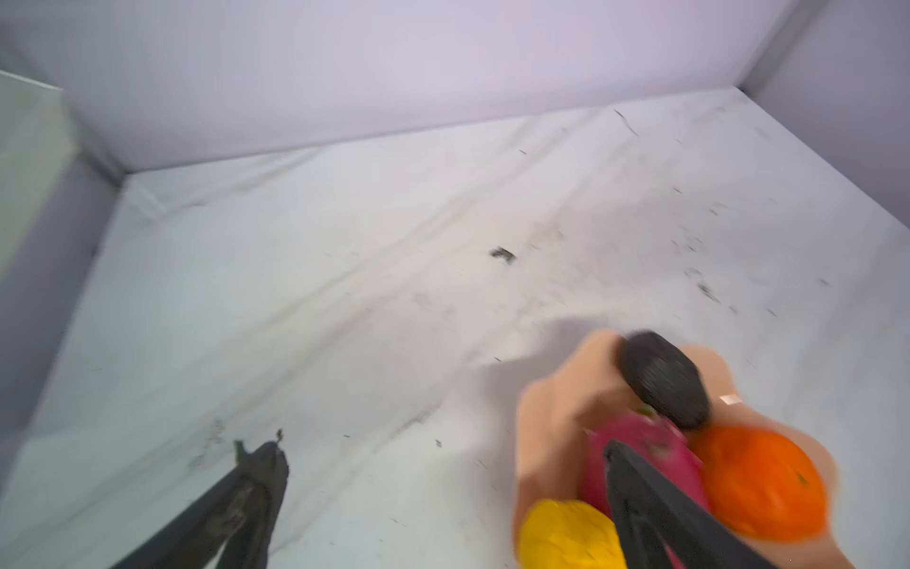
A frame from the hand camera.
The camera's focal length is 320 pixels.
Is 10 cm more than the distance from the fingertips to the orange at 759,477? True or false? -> false
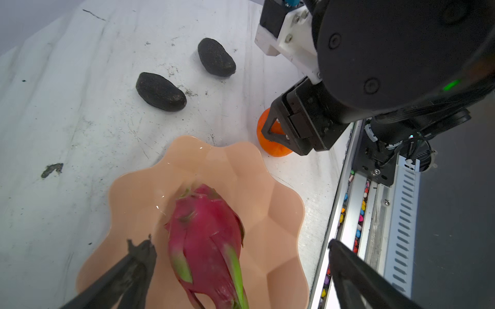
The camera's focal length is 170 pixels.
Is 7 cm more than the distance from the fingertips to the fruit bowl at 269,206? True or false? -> false
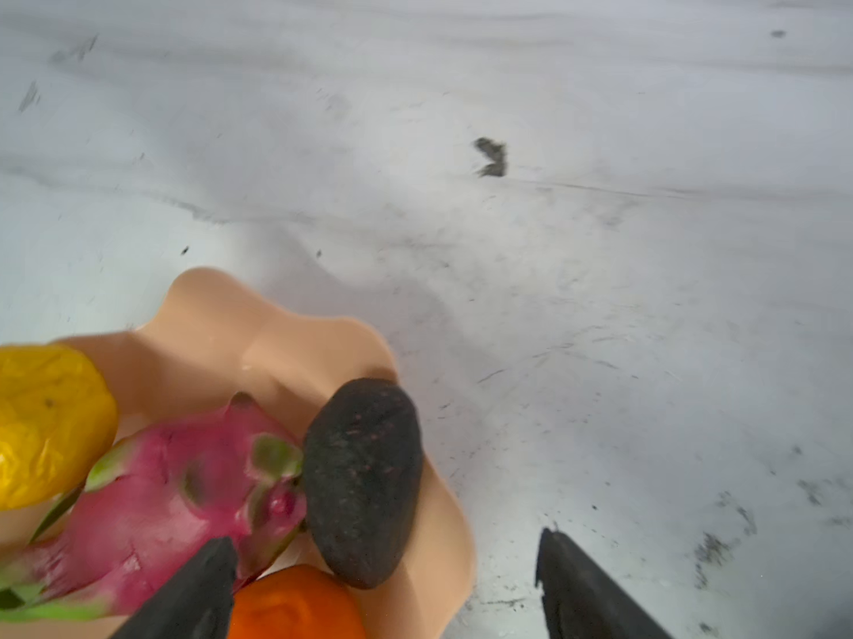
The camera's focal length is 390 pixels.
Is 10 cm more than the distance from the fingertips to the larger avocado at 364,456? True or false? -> true
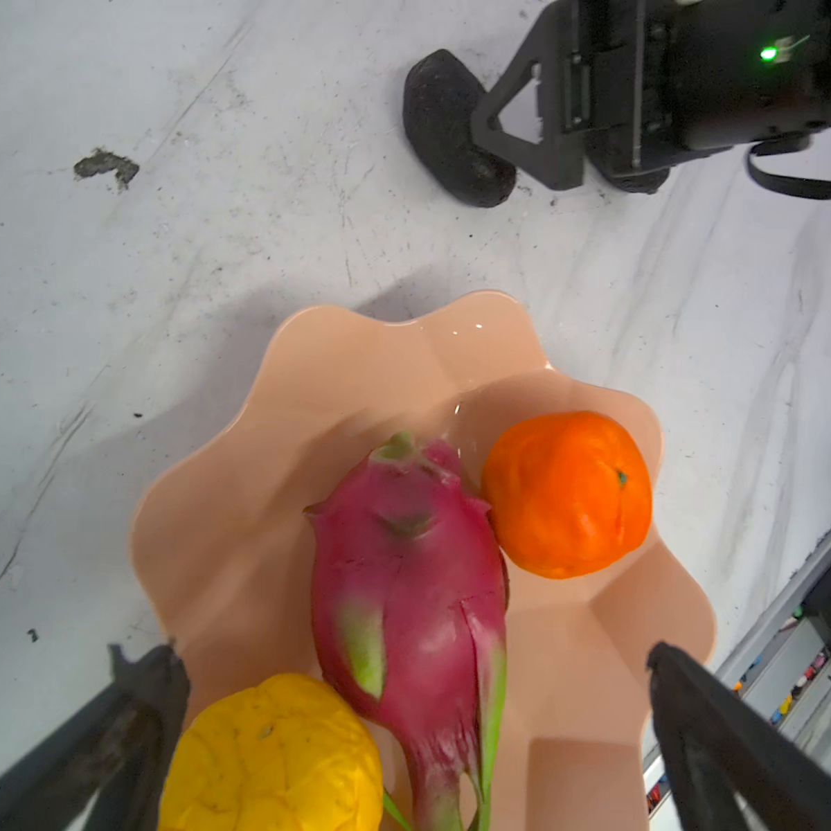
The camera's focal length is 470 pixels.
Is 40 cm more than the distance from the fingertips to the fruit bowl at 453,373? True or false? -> true
